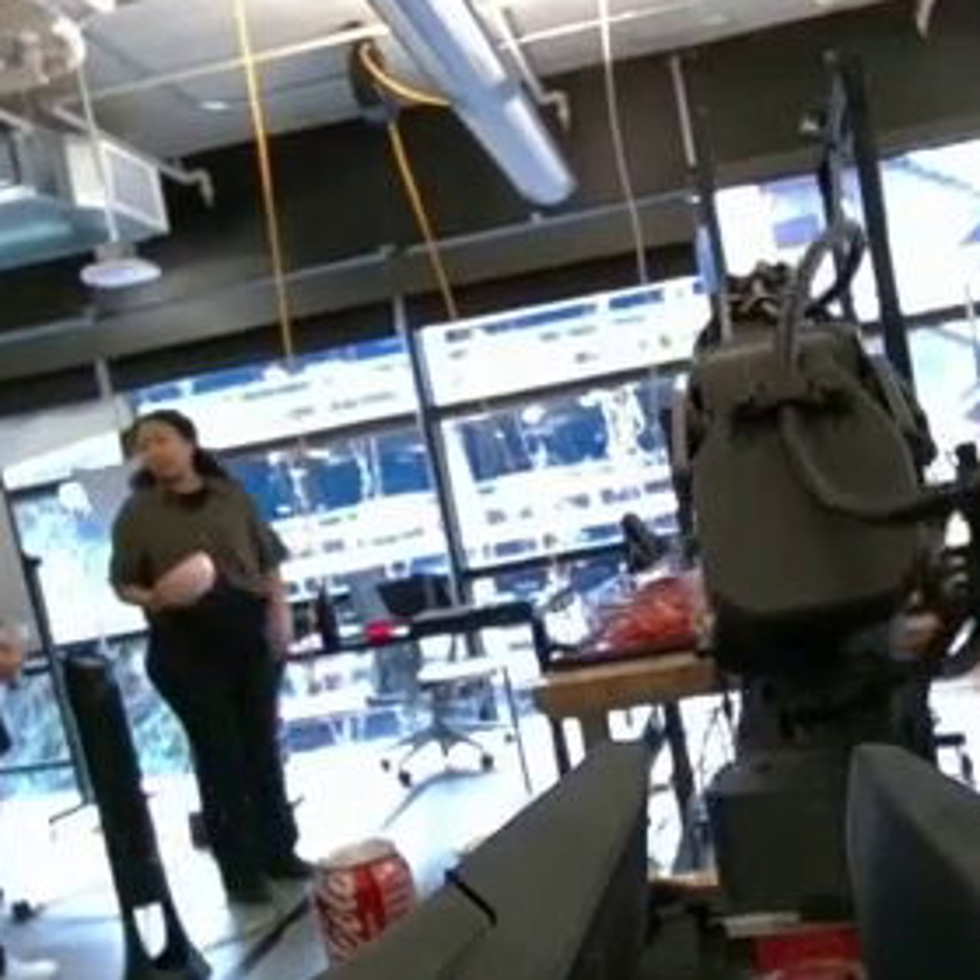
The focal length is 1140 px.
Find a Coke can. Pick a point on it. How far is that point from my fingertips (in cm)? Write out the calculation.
Where the fingertips would meet: at (754, 803), depth ≈ 11.0 cm
Coke can: at (362, 890), depth ≈ 74.7 cm
Ahead = object depth - fingertip depth = 74.7 - 11.0 = 63.7 cm
Right of the fingertips ≈ -19.9 cm
Down from the fingertips ≈ 17.0 cm
Straight-line distance = √(ahead² + right² + down²) = √(63.7² + (-19.9)² + 17.0²) = 68.9 cm
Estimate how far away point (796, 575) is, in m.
0.290
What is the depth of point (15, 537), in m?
4.911
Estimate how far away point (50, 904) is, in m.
4.136
